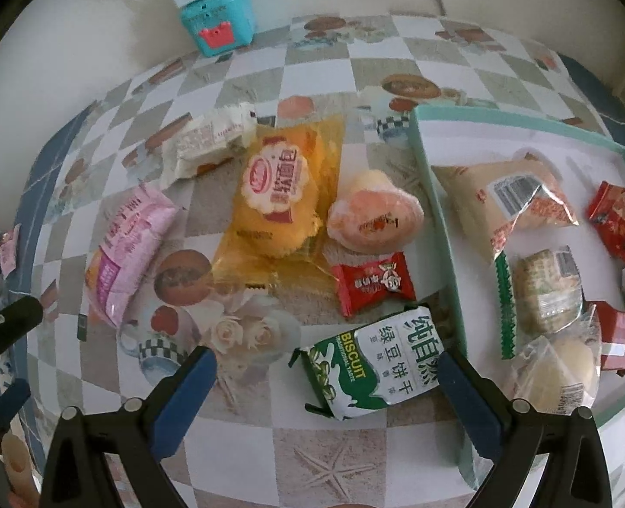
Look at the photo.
pixel of the green-and-white biscuit packet: 372,362
teal-rimmed tray in view: yes
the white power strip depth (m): no white power strip in this image
small red candy position in the image: 374,284
